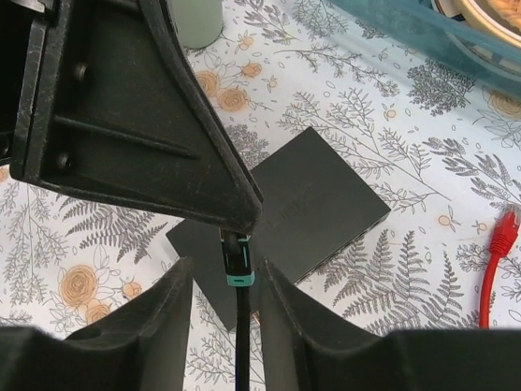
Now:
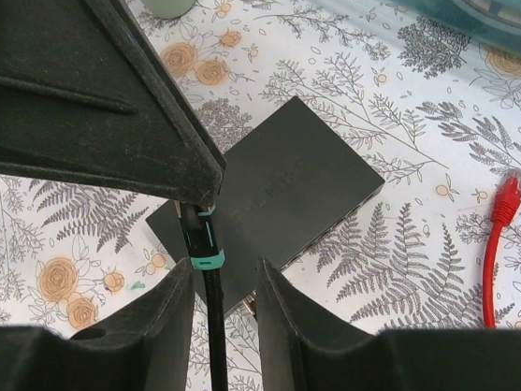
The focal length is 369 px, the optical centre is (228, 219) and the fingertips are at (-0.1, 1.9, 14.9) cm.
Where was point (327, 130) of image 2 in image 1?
[339, 160]
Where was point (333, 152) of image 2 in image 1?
[343, 180]
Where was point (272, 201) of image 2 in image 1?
[285, 223]
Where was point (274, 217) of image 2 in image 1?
[286, 238]
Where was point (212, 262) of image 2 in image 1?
[245, 280]
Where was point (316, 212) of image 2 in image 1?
[326, 235]
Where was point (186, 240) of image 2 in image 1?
[225, 261]
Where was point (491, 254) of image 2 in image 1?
[488, 283]
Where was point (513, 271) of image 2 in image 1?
[509, 300]
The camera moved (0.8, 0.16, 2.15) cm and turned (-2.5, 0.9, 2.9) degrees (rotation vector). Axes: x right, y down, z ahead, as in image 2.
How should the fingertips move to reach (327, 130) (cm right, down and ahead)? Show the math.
Same point in image 1: (339, 160)
Lens distortion: small
Without the rotation = (339, 160) rotated by (2.5, -0.9, -2.9) degrees = (330, 138)
Parallax in y = 138 - 130 = 8 px, too small to triangulate
Estimated depth ≈ 28.2 cm
Right of the camera = (x - centre x) · depth / focal length = (327 - 228) · 28.2 / 369 = 7.6 cm
Down from the camera = (y - centre y) · depth / focal length = (130 - 219) · 28.2 / 369 = -6.8 cm
From the fingertips = (right, down, depth) - fingertips = (7.6, -6.8, 28.2) - (-0.1, 1.9, 14.9) = (7.7, -8.7, 13.3) cm
Between the fingers? no
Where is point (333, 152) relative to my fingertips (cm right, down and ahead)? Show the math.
Same point in image 1: (343, 180)
Lens distortion: small
Without the rotation = (343, 180) rotated by (2.5, -0.9, -2.9) degrees = (335, 158)
Parallax in y = 158 - 152 = 6 px, too small to triangulate
Estimated depth ≈ 27.6 cm
Right of the camera = (x - centre x) · depth / focal length = (333 - 228) · 27.6 / 369 = 7.9 cm
Down from the camera = (y - centre y) · depth / focal length = (152 - 219) · 27.6 / 369 = -5.0 cm
From the fingertips = (right, down, depth) - fingertips = (7.9, -5.0, 27.6) - (-0.1, 1.9, 14.9) = (8.0, -6.9, 12.7) cm
Between the fingers? no
